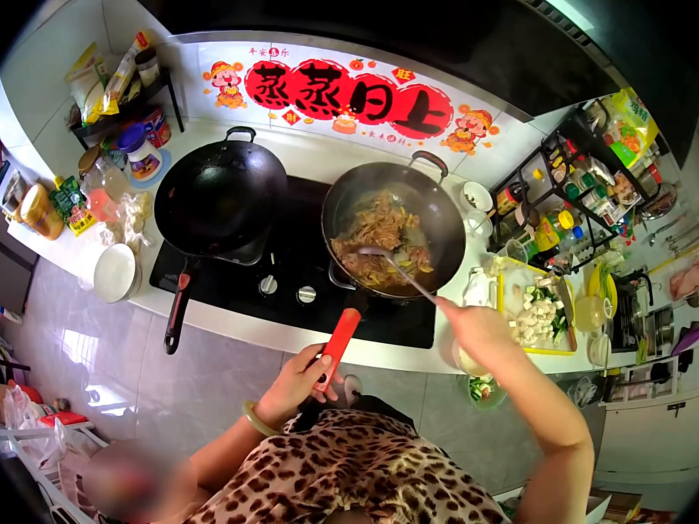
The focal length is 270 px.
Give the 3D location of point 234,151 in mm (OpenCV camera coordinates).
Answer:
(-292, -277, 595)

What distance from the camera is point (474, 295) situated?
0.688 metres

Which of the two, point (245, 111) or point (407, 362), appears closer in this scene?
point (407, 362)

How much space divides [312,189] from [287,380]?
0.734 m

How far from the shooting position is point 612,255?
849 mm

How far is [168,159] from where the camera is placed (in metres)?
0.675

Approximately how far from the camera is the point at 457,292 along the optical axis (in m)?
0.706

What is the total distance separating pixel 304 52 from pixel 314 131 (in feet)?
0.867

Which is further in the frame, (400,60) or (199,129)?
(199,129)

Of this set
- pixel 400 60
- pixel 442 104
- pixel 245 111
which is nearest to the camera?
pixel 400 60

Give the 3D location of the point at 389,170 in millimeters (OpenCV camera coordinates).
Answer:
(82, -192, 534)

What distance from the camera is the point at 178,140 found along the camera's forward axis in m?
0.748

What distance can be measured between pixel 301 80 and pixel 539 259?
0.972m

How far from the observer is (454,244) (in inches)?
22.20

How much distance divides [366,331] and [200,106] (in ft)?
2.851

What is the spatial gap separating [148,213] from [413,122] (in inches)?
30.82

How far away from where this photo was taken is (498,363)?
306mm

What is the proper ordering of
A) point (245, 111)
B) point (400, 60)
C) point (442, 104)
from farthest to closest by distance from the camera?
point (245, 111)
point (442, 104)
point (400, 60)

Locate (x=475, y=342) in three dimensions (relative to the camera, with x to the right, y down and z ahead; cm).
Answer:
(17.5, 11.3, 33.2)

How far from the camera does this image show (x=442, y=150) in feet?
2.360

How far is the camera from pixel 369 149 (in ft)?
2.500

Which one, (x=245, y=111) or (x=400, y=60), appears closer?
(x=400, y=60)

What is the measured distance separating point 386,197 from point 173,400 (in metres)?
1.504
